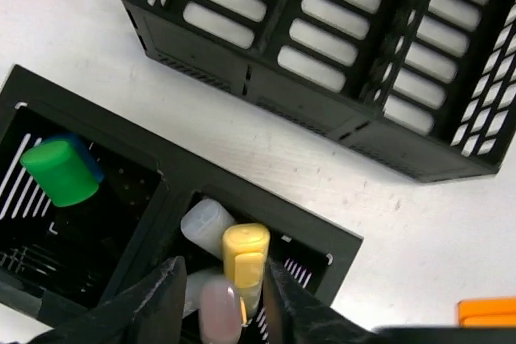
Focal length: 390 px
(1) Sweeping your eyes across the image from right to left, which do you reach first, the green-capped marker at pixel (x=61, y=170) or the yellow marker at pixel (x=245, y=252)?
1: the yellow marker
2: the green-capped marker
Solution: 1
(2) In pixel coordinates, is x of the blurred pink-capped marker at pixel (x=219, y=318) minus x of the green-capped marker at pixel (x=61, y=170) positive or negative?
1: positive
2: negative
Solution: 1
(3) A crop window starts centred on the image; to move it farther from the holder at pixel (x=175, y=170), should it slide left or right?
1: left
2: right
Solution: 2
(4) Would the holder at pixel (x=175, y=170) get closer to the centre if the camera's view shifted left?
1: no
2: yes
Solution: 2
